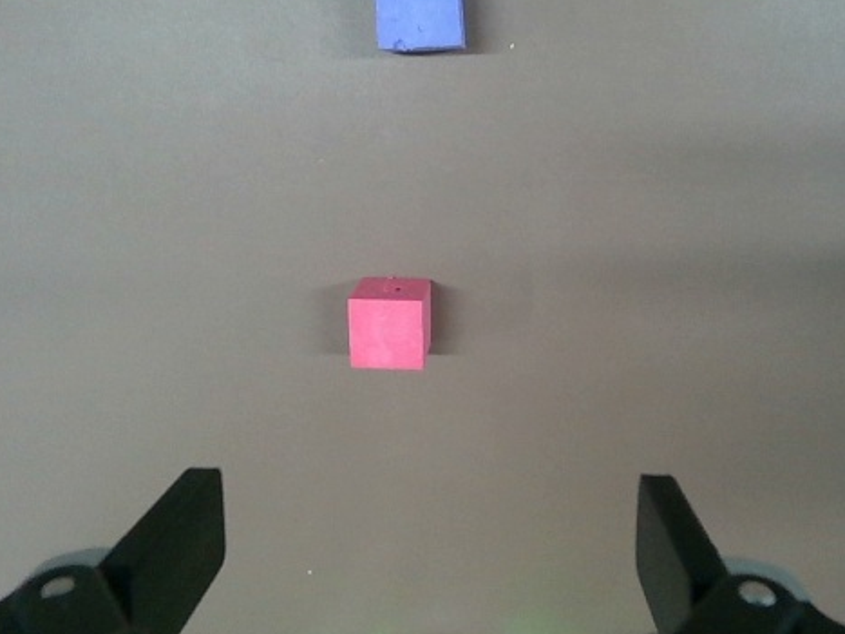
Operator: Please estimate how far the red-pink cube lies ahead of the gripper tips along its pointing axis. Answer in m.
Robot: 0.394 m.
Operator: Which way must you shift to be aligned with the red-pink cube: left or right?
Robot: Left.
